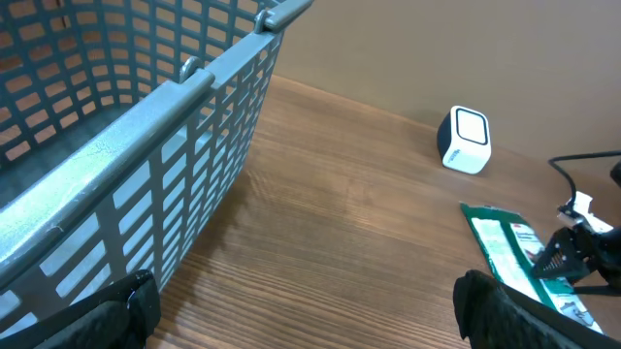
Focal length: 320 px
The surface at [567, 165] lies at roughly 30.6 in from the camera.
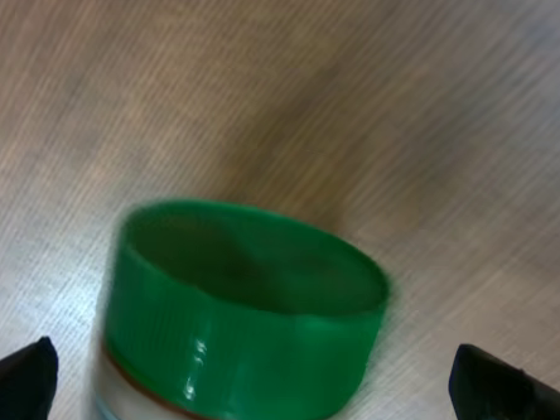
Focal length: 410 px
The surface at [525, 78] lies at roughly 4.7 in from the camera.
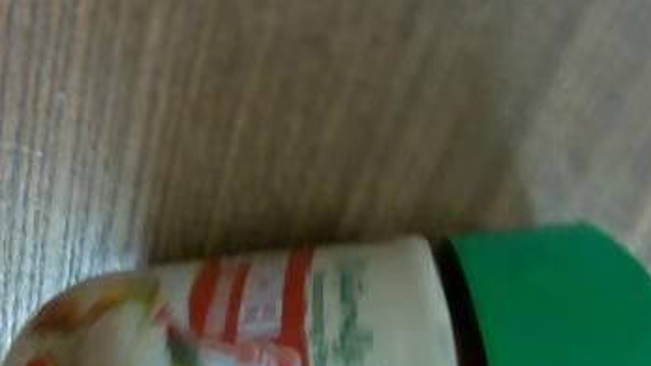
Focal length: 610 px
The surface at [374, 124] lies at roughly 4.4 in from the camera.
